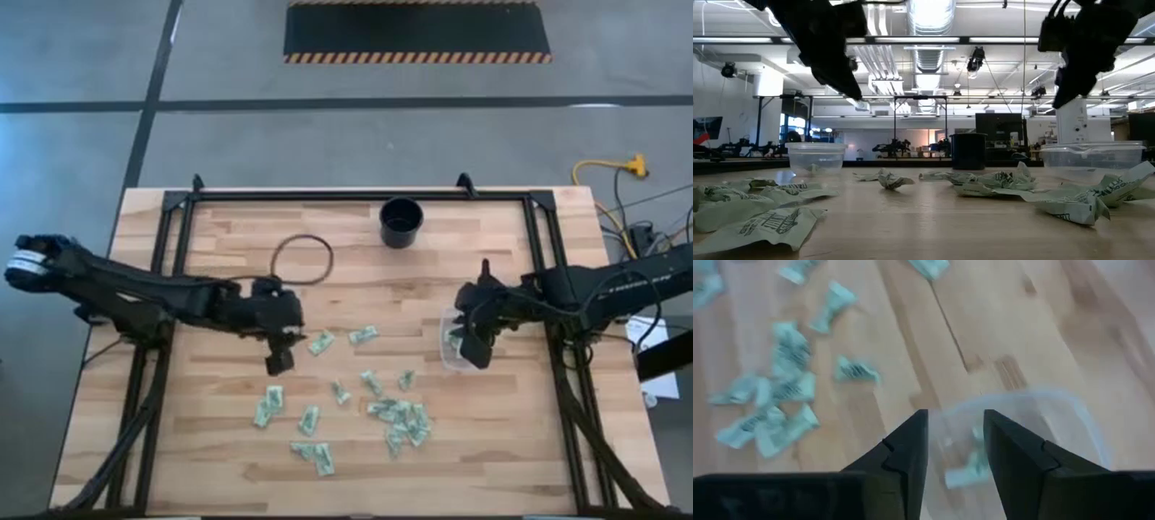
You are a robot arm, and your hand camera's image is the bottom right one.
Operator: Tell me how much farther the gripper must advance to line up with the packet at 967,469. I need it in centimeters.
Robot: about 6.9 cm
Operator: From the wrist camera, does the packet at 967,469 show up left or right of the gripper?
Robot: right
